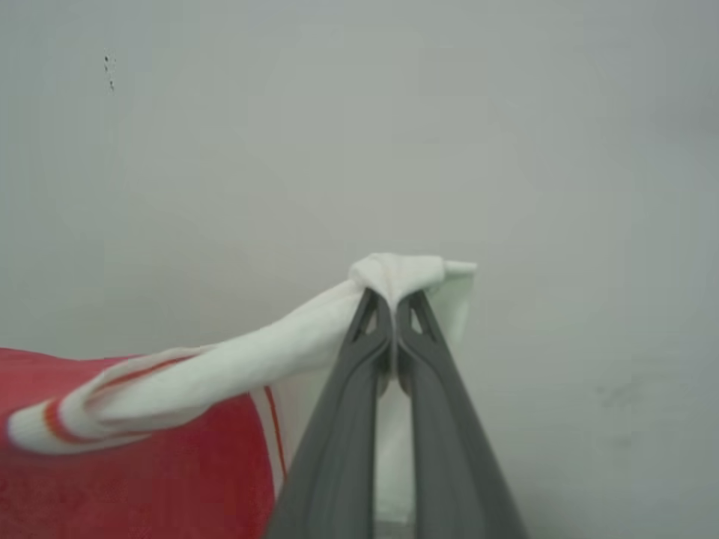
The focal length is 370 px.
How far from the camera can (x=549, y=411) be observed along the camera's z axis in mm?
509

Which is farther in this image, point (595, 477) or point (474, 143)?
point (595, 477)

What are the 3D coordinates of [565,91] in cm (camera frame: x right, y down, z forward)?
(21.1, -18.4, 35.3)

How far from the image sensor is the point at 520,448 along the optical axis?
0.54 m

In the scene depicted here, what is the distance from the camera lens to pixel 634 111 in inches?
14.29

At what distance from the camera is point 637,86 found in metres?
0.34

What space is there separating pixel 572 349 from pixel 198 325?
516 mm

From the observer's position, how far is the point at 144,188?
468 mm

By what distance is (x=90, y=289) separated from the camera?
527 millimetres

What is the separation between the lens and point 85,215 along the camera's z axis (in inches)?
19.31

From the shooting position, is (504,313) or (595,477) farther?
(595,477)

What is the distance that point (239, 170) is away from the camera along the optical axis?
44.6 centimetres

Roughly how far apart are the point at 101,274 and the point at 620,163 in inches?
26.59

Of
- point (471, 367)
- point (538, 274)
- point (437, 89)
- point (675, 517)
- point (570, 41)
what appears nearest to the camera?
point (570, 41)

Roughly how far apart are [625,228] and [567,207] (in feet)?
0.26

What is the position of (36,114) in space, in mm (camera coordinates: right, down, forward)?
(-390, -187, 450)

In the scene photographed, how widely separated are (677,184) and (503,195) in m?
0.21

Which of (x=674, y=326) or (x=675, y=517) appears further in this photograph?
(x=675, y=517)

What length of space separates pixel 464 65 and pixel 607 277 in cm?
31.0

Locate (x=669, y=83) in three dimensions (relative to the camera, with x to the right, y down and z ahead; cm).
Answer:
(30.6, -18.5, 32.4)

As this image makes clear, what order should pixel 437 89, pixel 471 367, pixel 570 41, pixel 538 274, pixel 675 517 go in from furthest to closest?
pixel 675 517 > pixel 471 367 > pixel 538 274 > pixel 437 89 > pixel 570 41

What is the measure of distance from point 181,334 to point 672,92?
0.66m

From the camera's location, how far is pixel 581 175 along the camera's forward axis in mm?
399
